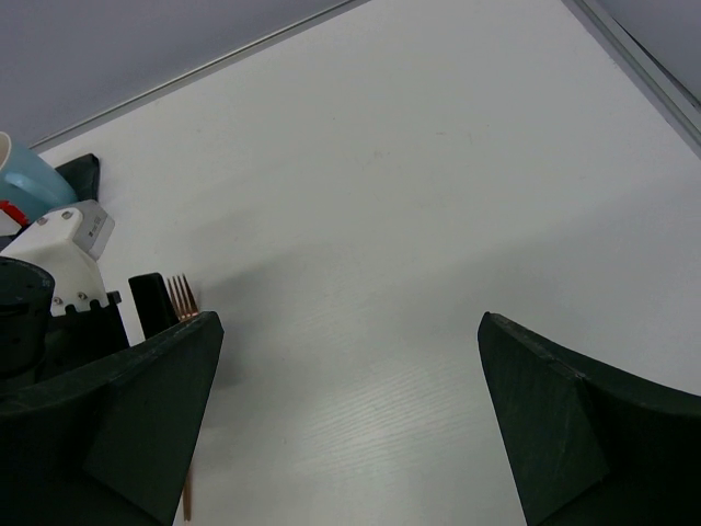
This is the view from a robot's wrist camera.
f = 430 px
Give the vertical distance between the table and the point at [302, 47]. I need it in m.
0.000 m
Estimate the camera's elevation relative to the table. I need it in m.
0.348 m
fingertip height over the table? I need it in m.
0.210 m
